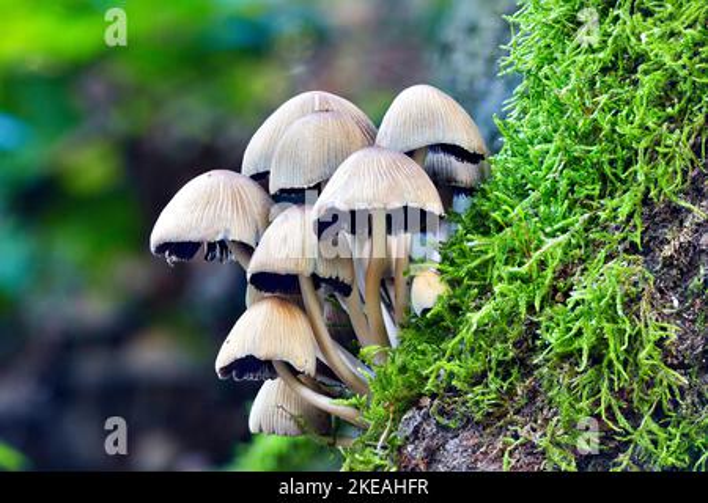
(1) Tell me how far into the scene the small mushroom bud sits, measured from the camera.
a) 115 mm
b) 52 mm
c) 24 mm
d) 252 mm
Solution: d
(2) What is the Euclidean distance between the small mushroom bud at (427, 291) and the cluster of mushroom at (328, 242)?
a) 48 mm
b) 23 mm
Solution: b
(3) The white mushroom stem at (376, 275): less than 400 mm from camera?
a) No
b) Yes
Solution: b
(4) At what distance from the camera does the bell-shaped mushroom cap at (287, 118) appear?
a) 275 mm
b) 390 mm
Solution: a
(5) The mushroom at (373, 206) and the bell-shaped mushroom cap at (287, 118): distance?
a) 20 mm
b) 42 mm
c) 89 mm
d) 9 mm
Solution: b
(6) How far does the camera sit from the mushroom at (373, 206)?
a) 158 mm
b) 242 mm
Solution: b
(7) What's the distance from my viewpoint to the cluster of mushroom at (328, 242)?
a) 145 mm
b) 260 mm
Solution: b
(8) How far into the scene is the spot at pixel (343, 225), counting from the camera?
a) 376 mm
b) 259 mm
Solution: b
